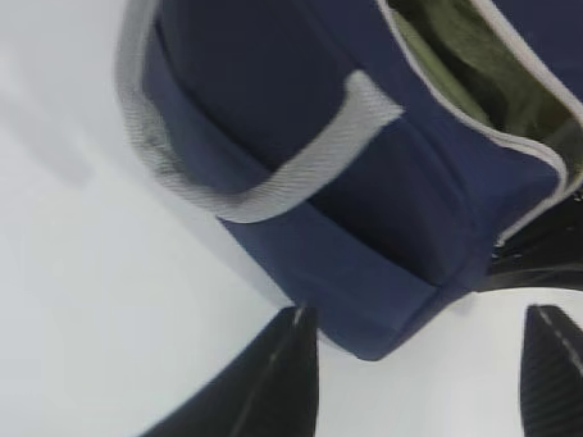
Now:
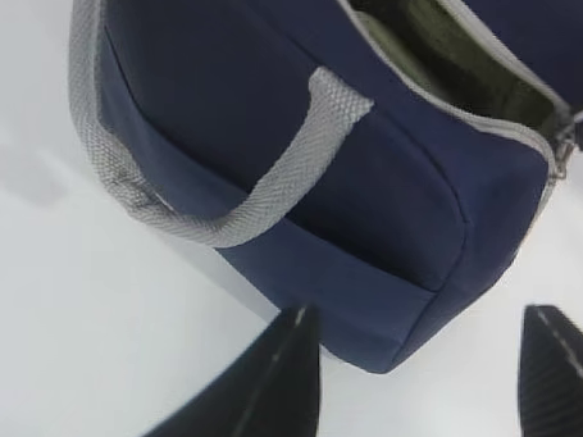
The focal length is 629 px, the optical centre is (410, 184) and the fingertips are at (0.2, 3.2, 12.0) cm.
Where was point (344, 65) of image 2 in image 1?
[380, 71]
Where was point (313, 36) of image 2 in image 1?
[354, 40]
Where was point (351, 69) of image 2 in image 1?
[386, 75]
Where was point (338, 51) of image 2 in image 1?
[376, 57]
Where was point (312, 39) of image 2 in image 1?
[353, 42]
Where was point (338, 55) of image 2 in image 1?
[376, 60]
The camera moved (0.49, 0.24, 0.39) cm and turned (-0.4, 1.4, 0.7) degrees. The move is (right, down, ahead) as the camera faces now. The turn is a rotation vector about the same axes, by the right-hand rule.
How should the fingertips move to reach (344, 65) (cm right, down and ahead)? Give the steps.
Same point in image 1: (380, 71)
Lens distortion: small
Corrected for the turn = (380, 71) rotated by (0.4, -1.4, -0.7) degrees = (363, 67)
Parallax in x = 363 - 344 = 19 px
Pixels from centre = 363 - 410 = -47 px
Depth = (focal length * move right - pixels from centre * move ahead) / parallax = (629 * 0.49 - (-47) * 0.39) / 19 = (308.21 - (-18.33)) / 19 = 326.54 / 19 = 17.2 cm
Right of the camera = (x - centre x) * depth / focal length = (344 - 410) * 17.2 / 629 = -1.8 cm
Down from the camera = (y - centre y) * depth / focal length = (65 - 184) * 17.2 / 629 = -3.3 cm
Offset = (right, down, depth) - fingertips = (-1.8, -3.3, 17.2) - (0.2, 3.2, 12.0) = (-2.0, -6.5, 5.2) cm
Is that point where the fingertips would close? no
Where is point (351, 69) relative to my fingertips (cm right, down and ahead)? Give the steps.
Same point in image 1: (386, 75)
Lens distortion: small
Corrected for the turn = (386, 75) rotated by (0.4, -1.4, -0.7) degrees = (369, 71)
Parallax in x = 369 - 351 = 18 px
Pixels from centre = 369 - 410 = -41 px
Depth = (focal length * move right - pixels from centre * move ahead) / parallax = (629 * 0.49 - (-41) * 0.39) / 18 = (308.21 - (-15.99)) / 18 = 324.2 / 18 = 18.0 cm
Right of the camera = (x - centre x) * depth / focal length = (351 - 410) * 18.0 / 629 = -1.7 cm
Down from the camera = (y - centre y) * depth / focal length = (69 - 184) * 18.0 / 629 = -3.3 cm
Offset = (right, down, depth) - fingertips = (-1.7, -3.3, 18.0) - (0.2, 3.2, 12.0) = (-1.9, -6.5, 6.0) cm
Is that point where the fingertips would close? no
